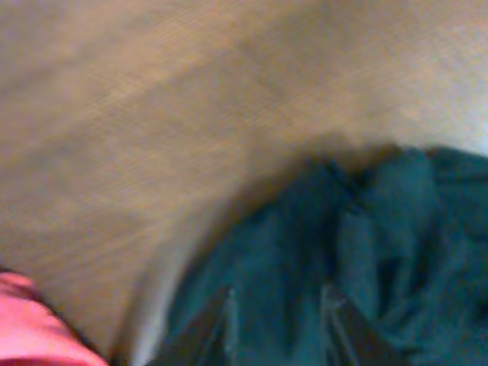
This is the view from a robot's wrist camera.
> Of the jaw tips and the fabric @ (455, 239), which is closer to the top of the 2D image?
the fabric @ (455, 239)
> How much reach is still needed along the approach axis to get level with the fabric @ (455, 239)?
about 4.1 inches
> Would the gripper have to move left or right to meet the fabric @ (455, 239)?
right
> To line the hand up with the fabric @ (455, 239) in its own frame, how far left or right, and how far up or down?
4.4 inches to the right and 2.1 inches down
